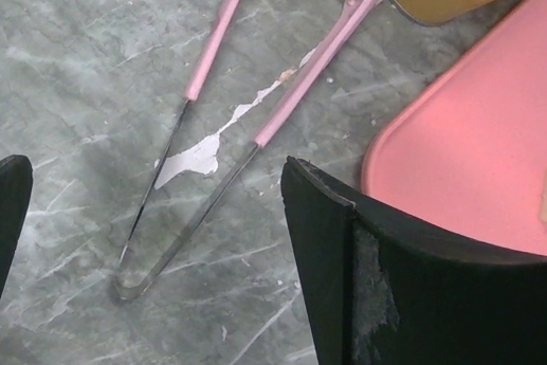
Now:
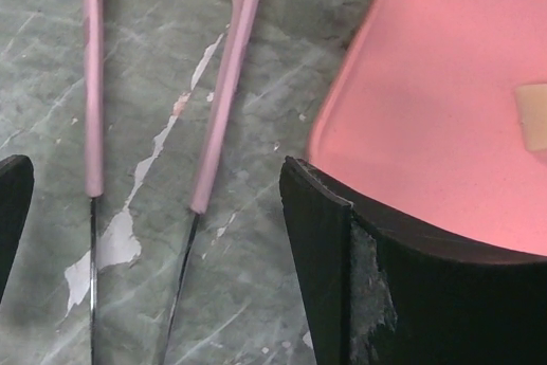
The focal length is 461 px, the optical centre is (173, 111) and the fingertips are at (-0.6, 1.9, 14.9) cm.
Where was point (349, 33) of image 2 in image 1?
[434, 74]
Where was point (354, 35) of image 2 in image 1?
[437, 77]
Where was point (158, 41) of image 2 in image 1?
[287, 21]
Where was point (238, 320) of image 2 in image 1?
[269, 251]
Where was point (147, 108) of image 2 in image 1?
[261, 67]
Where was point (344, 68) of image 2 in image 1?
[420, 98]
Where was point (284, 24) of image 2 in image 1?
[386, 47]
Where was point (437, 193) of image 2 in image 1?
[453, 219]
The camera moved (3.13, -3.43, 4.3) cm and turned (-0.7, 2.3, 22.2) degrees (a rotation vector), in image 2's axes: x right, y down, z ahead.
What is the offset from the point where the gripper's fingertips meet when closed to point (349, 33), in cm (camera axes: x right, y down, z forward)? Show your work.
In image 1: (434, 74)
Lens distortion: small
Without the rotation = (434, 74) rotated by (0.7, -2.3, -22.2) degrees = (378, -21)
Disparity in y = -21 − 33 = -54 px
Pixels from centre = -21 − 111 = -132 px
Depth = (focal length × move down − pixels from centre × move ahead) / disparity = (461 × (-3.43) − (-132) × 4.3) / (-54) = (-1581.23 − (-567.6)) / (-54) = -1013.63 / (-54) = 18.8 cm
Right of the camera = (x − centre x) × depth / focal length = (349 − 173) × 18.8 / 461 = 7.2 cm
Down from the camera = (y − centre y) × depth / focal length = (33 − 111) × 18.8 / 461 = -3.2 cm
Offset = (right, down, depth) − fingertips = (7.2, -3.2, 18.8) − (-0.6, 1.9, 14.9) = (7.8, -5.1, 3.9) cm
Would closing now pinch that exact spot? no
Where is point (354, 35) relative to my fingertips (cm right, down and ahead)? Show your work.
In image 1: (437, 77)
Lens distortion: small
Without the rotation = (437, 77) rotated by (0.7, -2.3, -22.2) degrees = (381, -20)
Disparity in y = -20 − 35 = -55 px
Pixels from centre = -20 − 111 = -131 px
Depth = (focal length × move down − pixels from centre × move ahead) / disparity = (461 × (-3.43) − (-131) × 4.3) / (-55) = (-1581.23 − (-563.3)) / (-55) = -1017.93 / (-55) = 18.5 cm
Right of the camera = (x − centre x) × depth / focal length = (354 − 173) × 18.5 / 461 = 7.3 cm
Down from the camera = (y − centre y) × depth / focal length = (35 − 111) × 18.5 / 461 = -3.0 cm
Offset = (right, down, depth) − fingertips = (7.3, -3.0, 18.5) − (-0.6, 1.9, 14.9) = (7.9, -4.9, 3.6) cm
Would closing now pinch that exact spot? no
